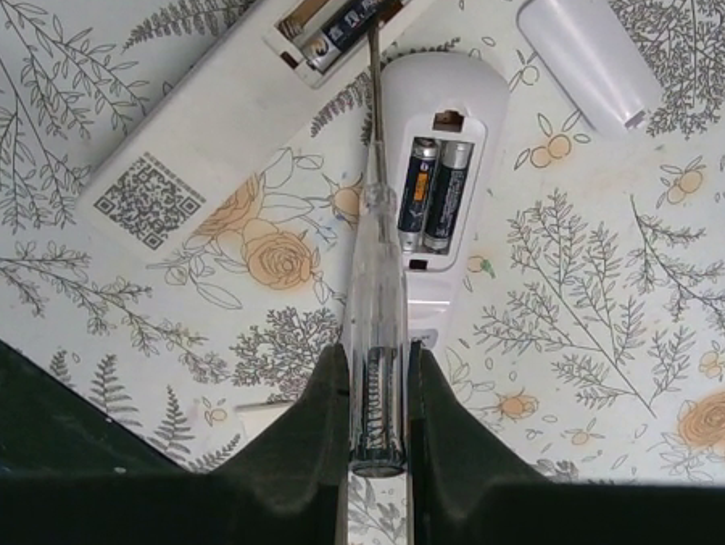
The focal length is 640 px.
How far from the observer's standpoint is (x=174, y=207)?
0.713 ft

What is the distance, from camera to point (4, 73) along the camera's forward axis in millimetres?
211

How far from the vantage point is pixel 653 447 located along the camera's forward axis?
341 mm

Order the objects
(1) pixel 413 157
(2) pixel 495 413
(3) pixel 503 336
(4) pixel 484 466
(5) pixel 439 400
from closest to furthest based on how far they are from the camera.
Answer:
(4) pixel 484 466 < (5) pixel 439 400 < (1) pixel 413 157 < (3) pixel 503 336 < (2) pixel 495 413

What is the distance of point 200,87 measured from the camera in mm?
197

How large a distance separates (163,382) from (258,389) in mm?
42

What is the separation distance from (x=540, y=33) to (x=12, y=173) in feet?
0.629

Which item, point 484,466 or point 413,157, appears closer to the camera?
point 484,466

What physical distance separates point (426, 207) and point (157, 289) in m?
0.115

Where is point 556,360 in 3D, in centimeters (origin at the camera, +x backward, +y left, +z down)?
(-30.0, -9.3, 4.2)

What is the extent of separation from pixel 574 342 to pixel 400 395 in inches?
7.59

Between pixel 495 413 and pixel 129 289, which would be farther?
pixel 495 413

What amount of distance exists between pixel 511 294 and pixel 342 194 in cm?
8.9

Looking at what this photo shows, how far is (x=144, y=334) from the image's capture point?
27.2cm

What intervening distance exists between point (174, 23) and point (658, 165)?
7.35 inches

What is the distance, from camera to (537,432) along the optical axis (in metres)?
0.326

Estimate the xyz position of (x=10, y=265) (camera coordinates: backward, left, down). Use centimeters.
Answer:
(-25.0, 13.6, -0.3)

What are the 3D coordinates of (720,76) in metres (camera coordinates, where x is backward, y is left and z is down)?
(-0.229, -0.134, -0.073)

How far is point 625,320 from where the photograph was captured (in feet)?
0.949

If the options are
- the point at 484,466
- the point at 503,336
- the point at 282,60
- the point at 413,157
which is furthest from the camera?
the point at 503,336

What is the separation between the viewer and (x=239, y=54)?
0.193m

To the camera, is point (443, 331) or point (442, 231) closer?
point (442, 231)

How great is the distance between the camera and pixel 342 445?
93 millimetres
